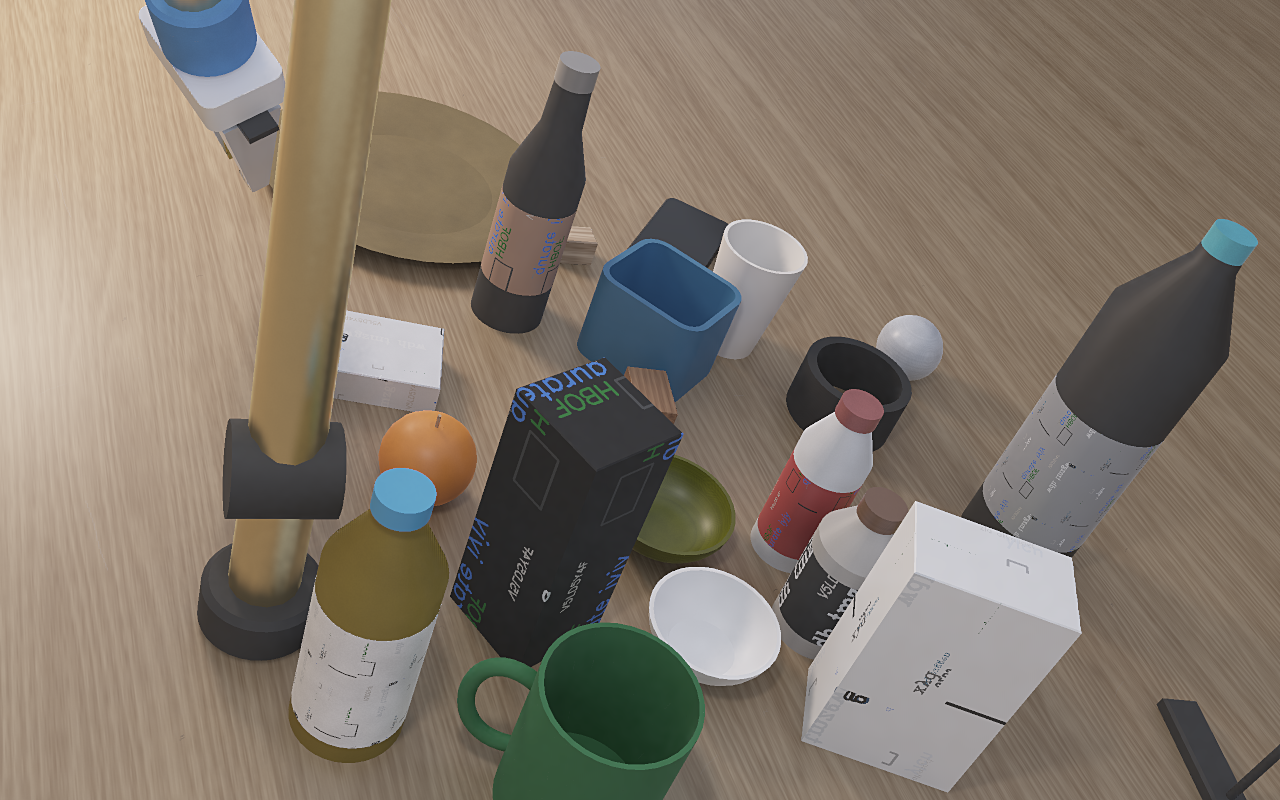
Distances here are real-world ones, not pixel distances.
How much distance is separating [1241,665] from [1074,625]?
0.374 metres

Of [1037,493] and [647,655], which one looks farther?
[1037,493]

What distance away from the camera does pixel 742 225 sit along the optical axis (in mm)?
1072

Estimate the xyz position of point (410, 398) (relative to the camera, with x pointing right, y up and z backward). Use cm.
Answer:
(-16.6, 0.1, -92.2)

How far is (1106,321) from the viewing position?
0.879 m

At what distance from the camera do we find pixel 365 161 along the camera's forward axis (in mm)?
595

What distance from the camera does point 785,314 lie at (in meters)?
1.175

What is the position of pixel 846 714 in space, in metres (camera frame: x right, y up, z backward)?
(0.128, -0.196, -0.792)

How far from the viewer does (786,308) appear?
1.183 m

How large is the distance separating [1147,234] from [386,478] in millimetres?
1206

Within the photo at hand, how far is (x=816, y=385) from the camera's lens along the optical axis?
1.031 m

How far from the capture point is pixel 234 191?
3.485ft

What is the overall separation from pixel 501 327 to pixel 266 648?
374mm

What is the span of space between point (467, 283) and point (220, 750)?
47.9 centimetres

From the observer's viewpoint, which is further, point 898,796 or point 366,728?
point 898,796

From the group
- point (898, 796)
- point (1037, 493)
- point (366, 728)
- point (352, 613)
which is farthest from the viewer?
point (1037, 493)

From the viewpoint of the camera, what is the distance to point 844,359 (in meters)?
1.094
